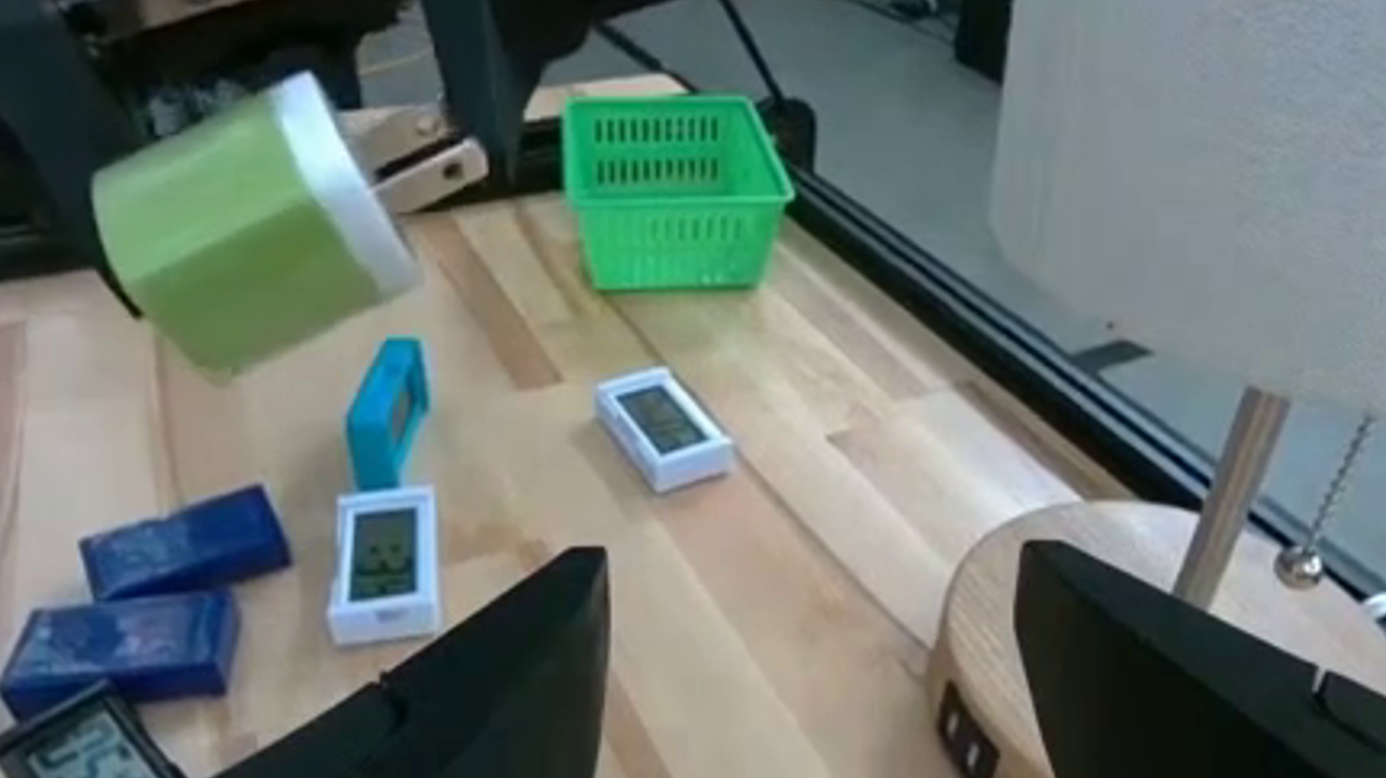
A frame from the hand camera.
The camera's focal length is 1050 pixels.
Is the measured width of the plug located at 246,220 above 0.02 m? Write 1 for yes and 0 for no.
1
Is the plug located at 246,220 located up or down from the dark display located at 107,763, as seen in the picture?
Up.
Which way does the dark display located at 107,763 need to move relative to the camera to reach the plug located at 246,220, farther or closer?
Closer.
